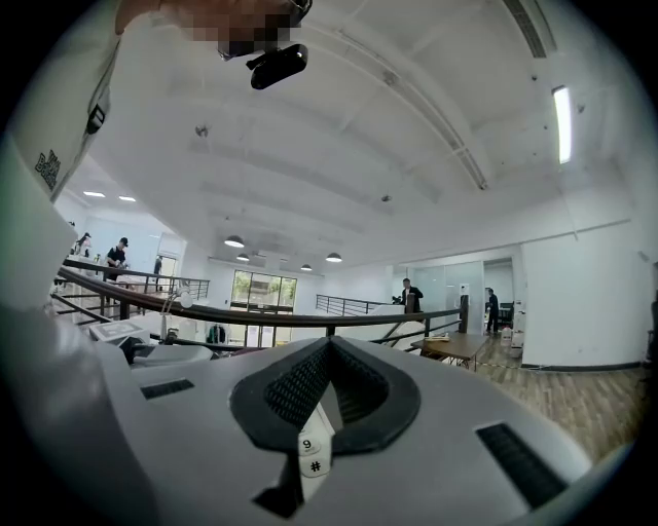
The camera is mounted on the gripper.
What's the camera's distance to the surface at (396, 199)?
3.93 m from the camera.
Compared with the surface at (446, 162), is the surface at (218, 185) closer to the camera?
No.
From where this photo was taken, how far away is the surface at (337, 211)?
4.92 m from the camera.
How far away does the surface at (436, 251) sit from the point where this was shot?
3.47 m, roughly.
